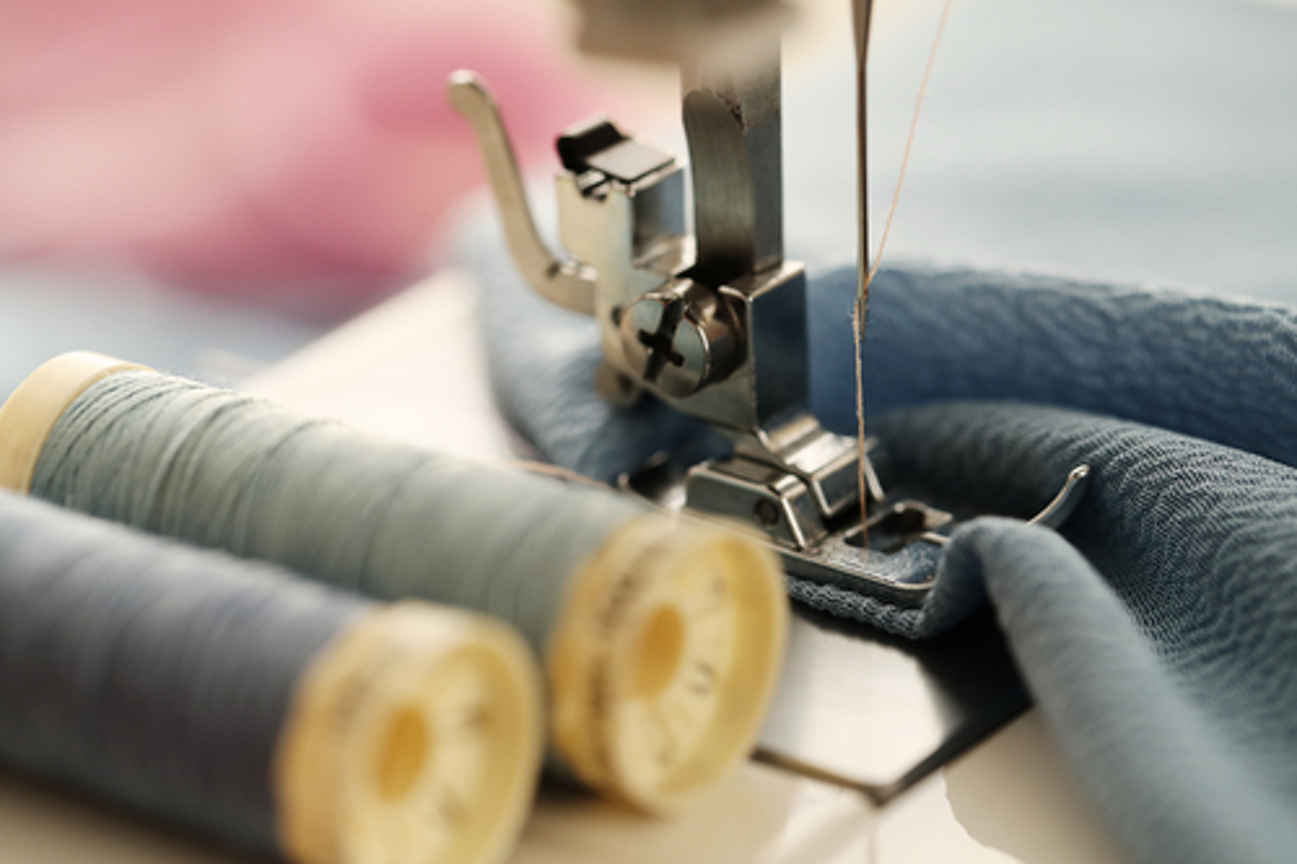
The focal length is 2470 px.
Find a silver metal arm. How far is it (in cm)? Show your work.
Pixel: (514, 203)
Edges: (455, 73), (571, 310)
Size in the image = √((571 − 455)² + (310 − 73)²) = 264 px
True size ≈ 2.2 cm
Distance from the camera = focal length × true size ÷ size in the image = 2470 × 2.2 ÷ 264 = 20.6 cm
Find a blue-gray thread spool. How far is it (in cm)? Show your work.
Pixel: (457, 543)
Edges: (68, 408), (769, 688)
Size in the image = √((769 − 68)² + (688 − 408)²) = 755 px
True size ≈ 4.9 cm
Distance from the camera = focal length × true size ÷ size in the image = 2470 × 4.9 ÷ 755 = 16.0 cm
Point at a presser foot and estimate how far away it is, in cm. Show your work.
Pixel: (826, 512)
Edges: (618, 481), (1054, 528)
Size in the image = √((1054 − 618)² + (528 − 481)²) = 439 px
True size ≈ 3.4 cm
Distance from the camera = focal length × true size ÷ size in the image = 2470 × 3.4 ÷ 439 = 19.1 cm
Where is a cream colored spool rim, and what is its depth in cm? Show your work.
Pixel: (667, 660)
Edges: (621, 797), (712, 528)
Size in the image = √((712 − 621)² + (797 − 528)²) = 284 px
True size ≈ 1.8 cm
Distance from the camera = focal length × true size ÷ size in the image = 2470 × 1.8 ÷ 284 = 15.7 cm
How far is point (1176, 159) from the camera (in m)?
0.26
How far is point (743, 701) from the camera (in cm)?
16.3
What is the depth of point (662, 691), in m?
0.16
